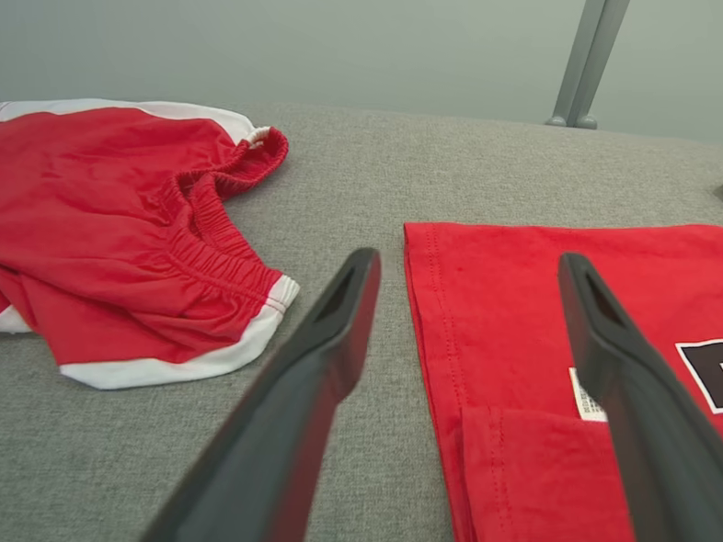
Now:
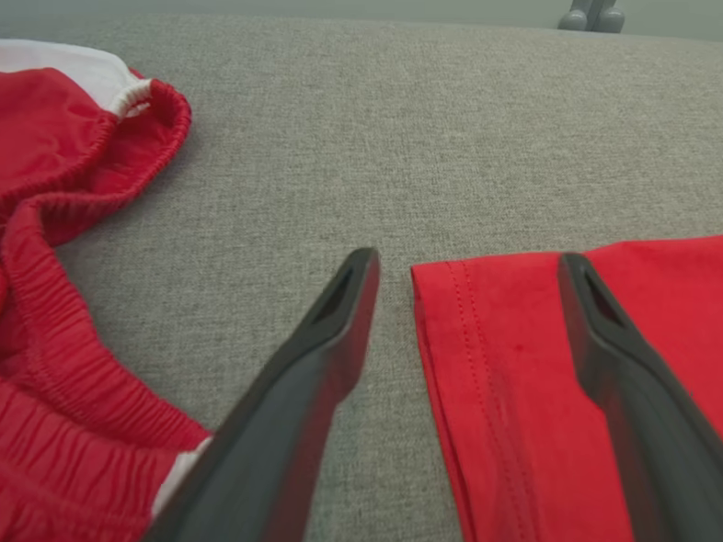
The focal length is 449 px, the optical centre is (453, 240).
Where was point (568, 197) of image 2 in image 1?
[505, 207]
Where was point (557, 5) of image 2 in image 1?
[543, 112]
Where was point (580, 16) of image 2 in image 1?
[561, 120]
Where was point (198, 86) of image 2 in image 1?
[287, 138]
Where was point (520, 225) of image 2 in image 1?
[472, 218]
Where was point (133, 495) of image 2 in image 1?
[261, 285]
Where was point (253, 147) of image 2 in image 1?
[319, 170]
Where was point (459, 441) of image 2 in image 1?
[420, 305]
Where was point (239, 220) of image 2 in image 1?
[309, 202]
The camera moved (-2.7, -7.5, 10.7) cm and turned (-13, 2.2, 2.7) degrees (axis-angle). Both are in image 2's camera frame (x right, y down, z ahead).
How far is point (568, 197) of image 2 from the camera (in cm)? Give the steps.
Match in image 1: (505, 207)
Lens distortion: small
Without the rotation = (505, 207) rotated by (13, -2.2, -2.7) degrees = (485, 99)
Parallax in y = 99 - 197 = -98 px
Pixels from centre = 99 - 240 = -141 px
Depth = (focal length · move down - pixels from centre · move ahead) / parallax = (449 · (-7.5) - (-141) · 10.7) / (-98) = (-3367.5 - (-1508.7)) / (-98) = -1858.8 / (-98) = 19.0 cm
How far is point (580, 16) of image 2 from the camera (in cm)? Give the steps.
Match in image 1: (561, 120)
Lens distortion: small
Without the rotation = (561, 120) rotated by (13, -2.2, -2.7) degrees = (543, -2)
Parallax in x = 543 - 580 = -37 px
Pixels from centre = 543 - 453 = 90 px
Depth = (focal length · move right - pixels from centre · move ahead) / parallax = (449 · (-2.7) - 90 · 10.7) / (-37) = (-1212.3 - 963) / (-37) = -2175.3 / (-37) = 58.8 cm
